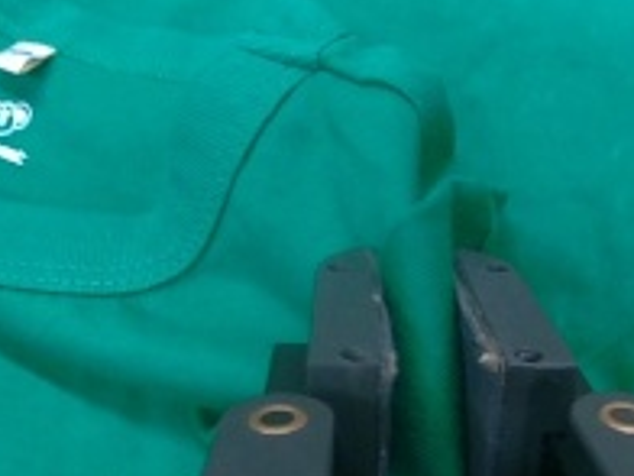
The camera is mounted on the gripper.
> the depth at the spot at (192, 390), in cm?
12.6 cm or so.
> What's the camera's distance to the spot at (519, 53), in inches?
Its depth is about 6.2 in.
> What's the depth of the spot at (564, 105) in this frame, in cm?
About 14.6 cm.
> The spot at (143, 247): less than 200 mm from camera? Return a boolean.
True
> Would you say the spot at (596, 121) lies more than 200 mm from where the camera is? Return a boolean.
False
